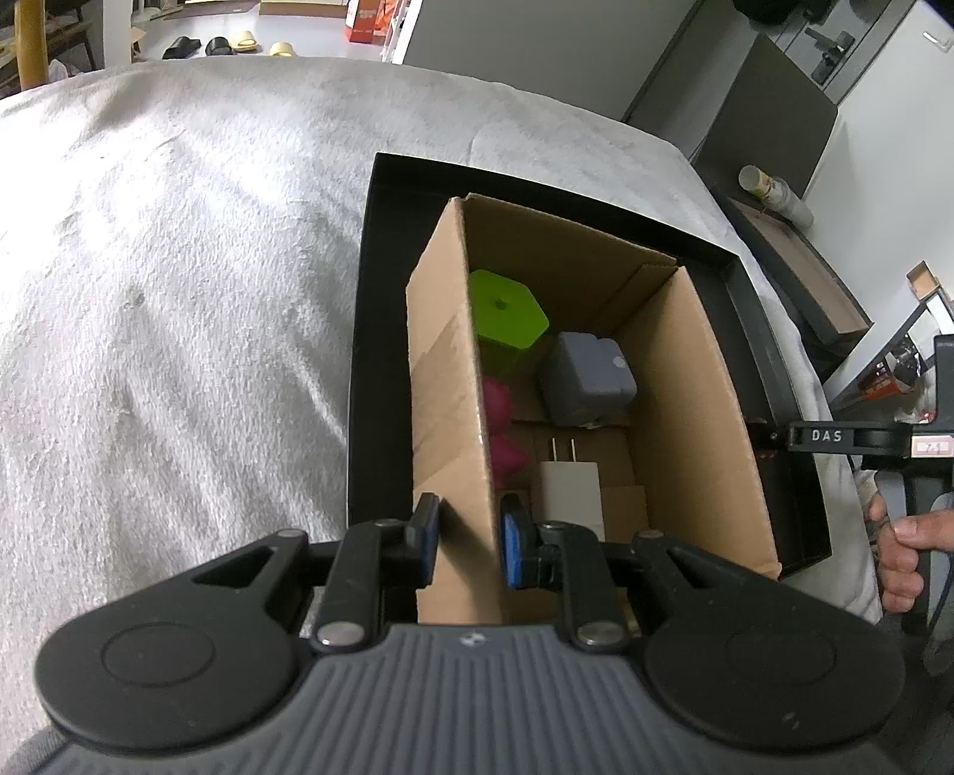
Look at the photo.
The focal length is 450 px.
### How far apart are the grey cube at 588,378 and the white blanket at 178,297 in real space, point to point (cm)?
25.3

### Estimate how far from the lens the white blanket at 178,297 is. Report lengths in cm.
23.2

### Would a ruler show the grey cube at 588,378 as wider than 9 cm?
No

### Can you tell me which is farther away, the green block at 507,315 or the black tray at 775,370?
black tray

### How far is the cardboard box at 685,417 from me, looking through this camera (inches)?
9.3

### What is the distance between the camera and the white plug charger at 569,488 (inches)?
8.7

